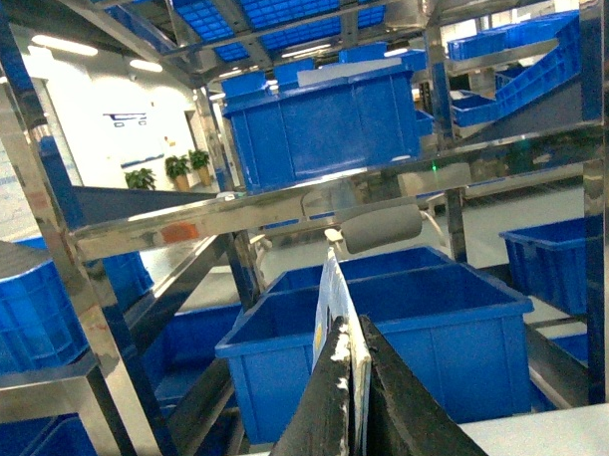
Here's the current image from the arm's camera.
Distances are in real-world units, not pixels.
Q1. Could you work out the distance between point column 38, row 187 and point column 285, row 354? Round it. Don't use digits.
A1. thirty-nine centimetres

Q2. Figure out whether point column 285, row 354 or point column 446, row 135 is nearer the camera.
A2. point column 285, row 354

Q3. Who's closer to the camera, point column 521, row 265 or point column 15, row 277?
A3. point column 15, row 277

Q4. Point column 561, row 262 or point column 479, row 424: which one is farther away from the camera?
A4. point column 561, row 262

Q5. Please compute the straight-line distance between point column 521, row 265 and point column 15, row 277. Round it. Don't use digits.
A5. one hundred fourteen centimetres

